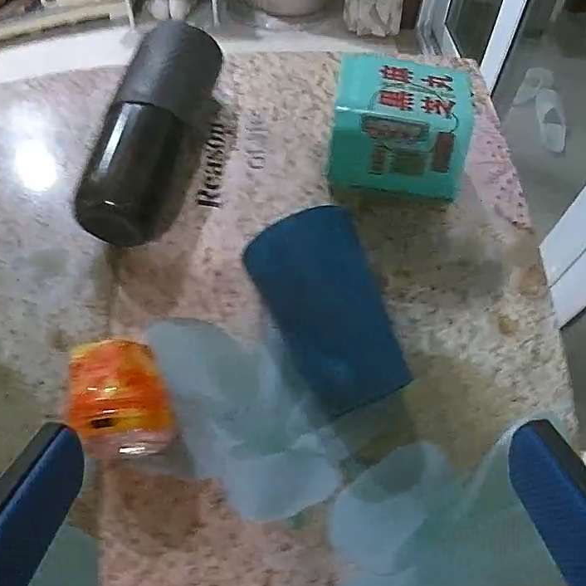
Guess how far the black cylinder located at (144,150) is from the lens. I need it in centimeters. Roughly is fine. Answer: 33 centimeters.
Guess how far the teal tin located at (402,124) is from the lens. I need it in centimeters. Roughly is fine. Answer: 31 centimeters.
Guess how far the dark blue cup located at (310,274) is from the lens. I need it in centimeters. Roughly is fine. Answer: 29 centimeters.
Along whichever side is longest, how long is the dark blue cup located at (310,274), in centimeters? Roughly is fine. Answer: Somewhere around 12 centimeters.
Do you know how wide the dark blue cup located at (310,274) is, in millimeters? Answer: The dark blue cup located at (310,274): about 63 millimeters.
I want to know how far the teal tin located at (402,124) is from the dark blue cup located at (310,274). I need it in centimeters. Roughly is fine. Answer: About 11 centimeters apart.
